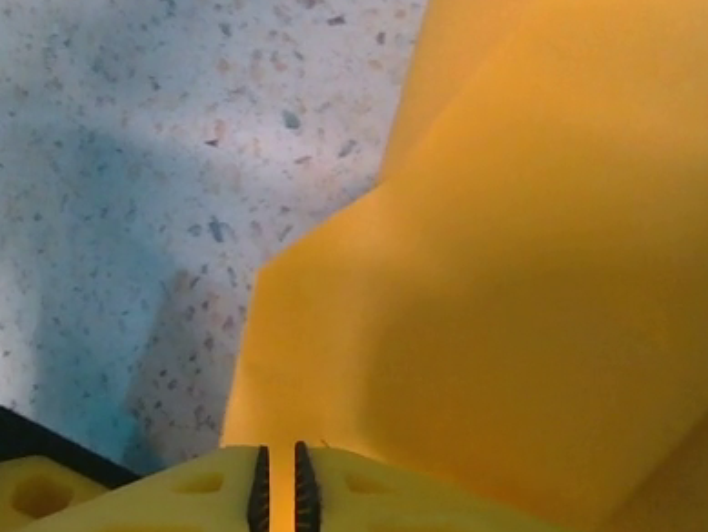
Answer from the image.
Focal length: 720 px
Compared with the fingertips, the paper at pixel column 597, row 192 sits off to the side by 3.6 centimetres right.
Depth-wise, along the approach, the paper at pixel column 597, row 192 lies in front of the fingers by 0.7 centimetres.
